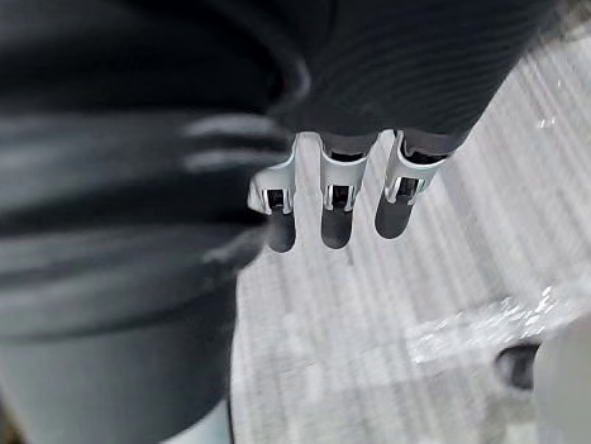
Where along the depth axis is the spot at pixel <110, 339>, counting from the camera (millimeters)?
50 millimeters

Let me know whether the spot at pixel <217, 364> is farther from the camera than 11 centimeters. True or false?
false

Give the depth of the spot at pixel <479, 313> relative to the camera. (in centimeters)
52.7 centimeters

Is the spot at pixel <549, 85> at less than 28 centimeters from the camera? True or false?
false

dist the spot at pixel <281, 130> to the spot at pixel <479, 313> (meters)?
0.553 meters

